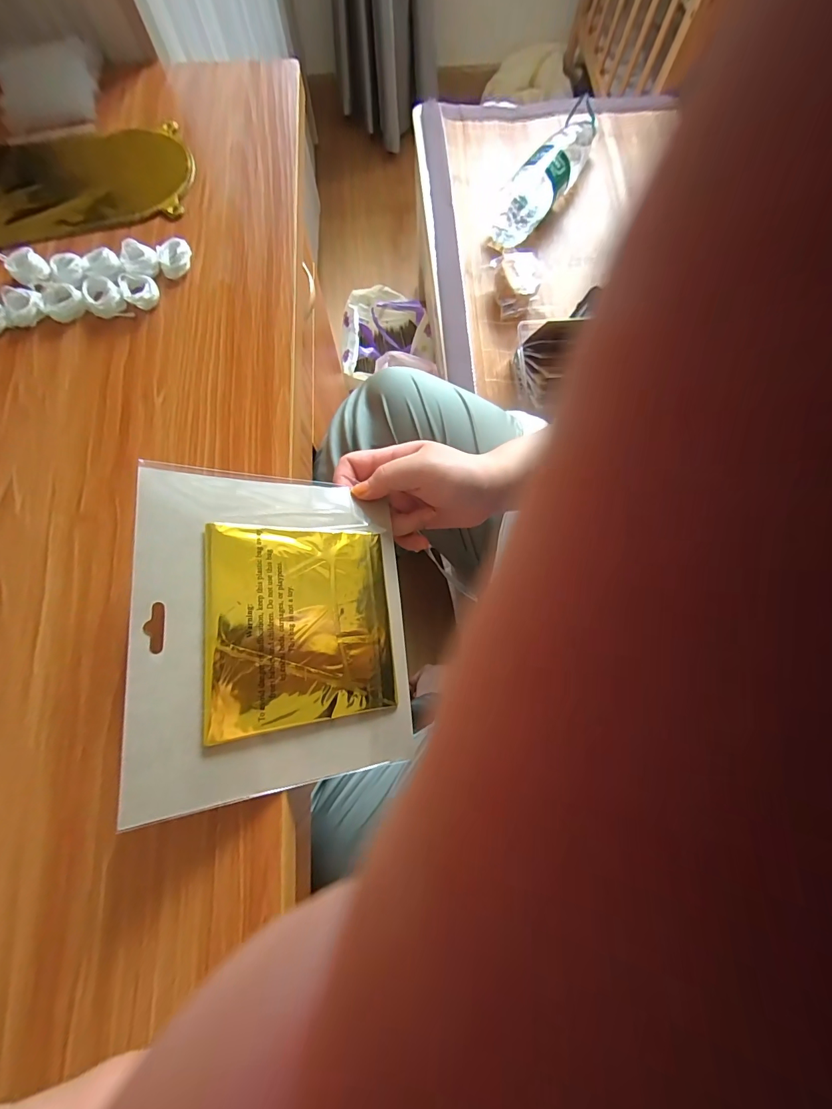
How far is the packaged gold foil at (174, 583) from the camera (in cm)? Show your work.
Edge pixels: (143, 461), (143, 826)
Actual span ~ 23.3 cm
Span in pixels = 826 - 461 = 365 px
Focal length ~ 410 px
Distance = focal length * actual span / span in pixels = 410 * 23.3 / 365 = 26.2 cm
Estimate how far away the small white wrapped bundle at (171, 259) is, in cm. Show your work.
Edge pixels: (173, 237), (173, 280)
Actual span ~ 3.6 cm
Span in pixels = 280 - 237 = 43 px
Distance = focal length * actual span / span in pixels = 410 * 3.6 / 43 = 34.3 cm
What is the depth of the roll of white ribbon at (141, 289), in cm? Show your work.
Edge pixels: (120, 291), (159, 291)
Actual span ~ 3.2 cm
Span in pixels = 159 - 120 = 39 px
Distance = focal length * actual span / span in pixels = 410 * 3.2 / 39 = 33.6 cm
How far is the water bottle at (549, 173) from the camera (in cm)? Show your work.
Edge pixels: (596, 120), (488, 243)
Actual span ~ 32.4 cm
Span in pixels = sqrt((596 - 488)**2 + (243 - 120)**2) = 164 px
Distance = focal length * actual span / span in pixels = 410 * 32.4 / 164 = 81.0 cm
